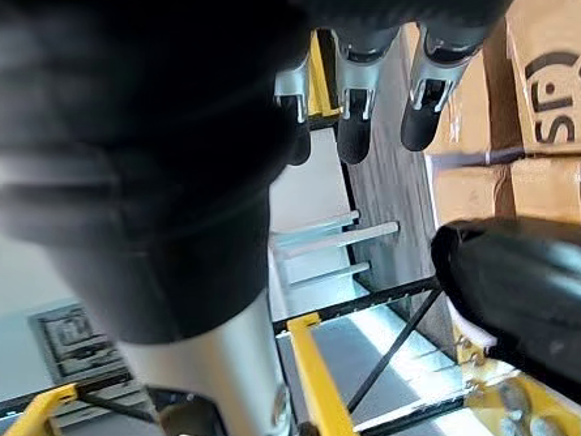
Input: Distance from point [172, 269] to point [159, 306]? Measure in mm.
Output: 7 mm.
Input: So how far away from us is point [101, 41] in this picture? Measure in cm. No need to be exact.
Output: 5 cm.
